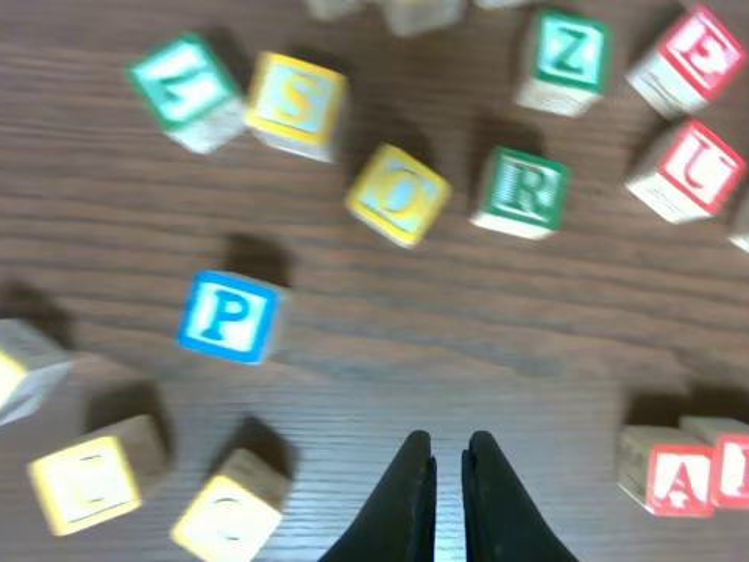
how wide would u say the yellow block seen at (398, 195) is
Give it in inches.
About 1.3 in.

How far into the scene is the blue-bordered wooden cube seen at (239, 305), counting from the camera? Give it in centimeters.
About 19.2 cm.

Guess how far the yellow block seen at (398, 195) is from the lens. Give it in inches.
About 7.9 in.

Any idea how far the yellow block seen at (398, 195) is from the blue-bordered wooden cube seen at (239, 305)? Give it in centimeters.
About 7.4 cm.

